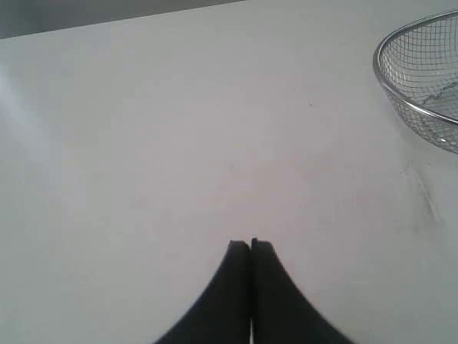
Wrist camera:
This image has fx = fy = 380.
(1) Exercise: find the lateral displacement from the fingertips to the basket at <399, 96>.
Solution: Right: 12.2 cm.
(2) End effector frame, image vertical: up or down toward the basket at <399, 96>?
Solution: Up.
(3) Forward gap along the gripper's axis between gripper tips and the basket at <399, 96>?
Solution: Approx. 20.5 cm.
